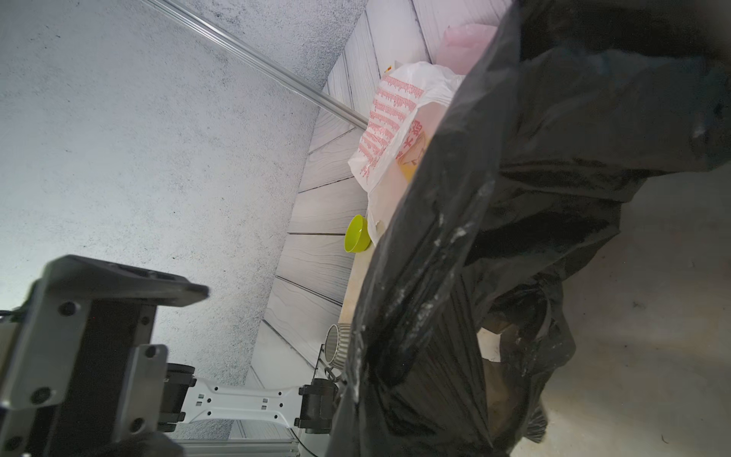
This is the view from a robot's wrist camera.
What's the camera depth reading for the point at column 87, row 50?
A: 42.3in
B: 21.8in
=> B: 21.8in
Along the camera's depth axis, how much farther is the point at column 202, row 337 than the point at column 526, row 436?
A: 7.4in
B: 3.6in
C: 31.6in
D: 15.3in
=> D: 15.3in
Which of these two is further from the camera: the point at column 190, row 147, the point at column 303, row 412?
A: the point at column 190, row 147
B: the point at column 303, row 412
=> A: the point at column 190, row 147
What is the distance between the camera and the point at column 164, row 30?
A: 6.9in
B: 3.6in
C: 12.9in
D: 24.3in
=> D: 24.3in
How far apart are the point at column 526, row 436 and the point at column 190, row 147 in real space, point to point?
A: 46.5in
B: 32.5in
=> B: 32.5in
Estimate how far the point at column 303, row 412 lies from the point at column 164, row 30 in the physical scene.
A: 18.9in
B: 34.1in
=> B: 34.1in
